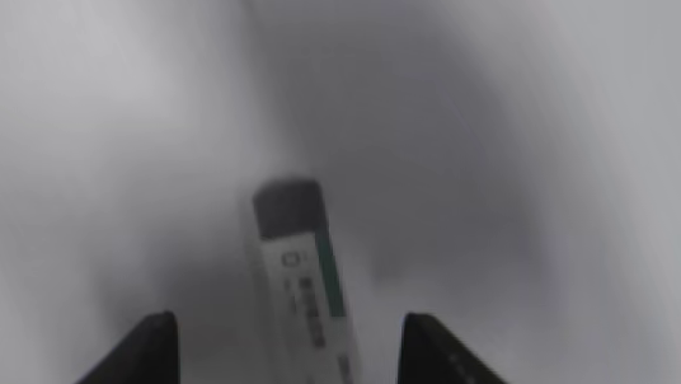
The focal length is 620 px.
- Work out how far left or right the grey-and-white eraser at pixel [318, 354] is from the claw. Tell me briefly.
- My estimate is 0.3 inches right.
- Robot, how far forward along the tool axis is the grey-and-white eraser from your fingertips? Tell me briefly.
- Estimated 0.8 inches.
